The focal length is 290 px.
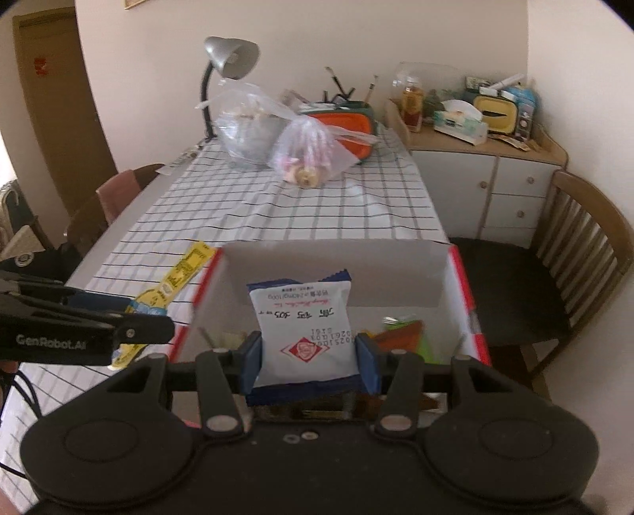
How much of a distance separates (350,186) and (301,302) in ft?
1.74

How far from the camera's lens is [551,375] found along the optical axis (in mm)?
786

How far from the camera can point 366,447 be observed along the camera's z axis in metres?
0.05

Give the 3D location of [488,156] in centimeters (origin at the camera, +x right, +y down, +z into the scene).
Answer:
(53.1, -34.2, 72.6)

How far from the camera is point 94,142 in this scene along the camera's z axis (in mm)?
1932

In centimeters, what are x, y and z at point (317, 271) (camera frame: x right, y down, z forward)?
(0.6, 0.2, 35.8)

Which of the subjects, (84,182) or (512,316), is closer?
(512,316)

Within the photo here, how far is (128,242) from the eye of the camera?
1.895 feet

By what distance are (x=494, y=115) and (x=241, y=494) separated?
43.98 inches

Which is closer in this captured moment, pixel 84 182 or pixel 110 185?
pixel 110 185

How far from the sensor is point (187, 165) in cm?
87.3

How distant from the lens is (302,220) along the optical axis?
0.56 meters

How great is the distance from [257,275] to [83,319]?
26.9 cm

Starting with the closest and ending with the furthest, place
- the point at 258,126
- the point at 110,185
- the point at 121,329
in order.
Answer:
the point at 121,329 < the point at 258,126 < the point at 110,185

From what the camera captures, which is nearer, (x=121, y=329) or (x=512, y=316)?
(x=121, y=329)

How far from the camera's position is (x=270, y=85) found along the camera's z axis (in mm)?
936

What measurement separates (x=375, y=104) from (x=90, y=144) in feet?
7.99

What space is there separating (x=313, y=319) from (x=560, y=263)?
3.337ft

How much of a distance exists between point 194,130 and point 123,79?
0.44 m

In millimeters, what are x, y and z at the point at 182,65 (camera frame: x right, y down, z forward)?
(-502, -795, 861)

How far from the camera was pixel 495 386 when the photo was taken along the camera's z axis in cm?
6.8

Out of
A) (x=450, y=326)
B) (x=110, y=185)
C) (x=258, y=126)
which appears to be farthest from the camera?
(x=110, y=185)

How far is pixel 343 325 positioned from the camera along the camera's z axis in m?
0.14
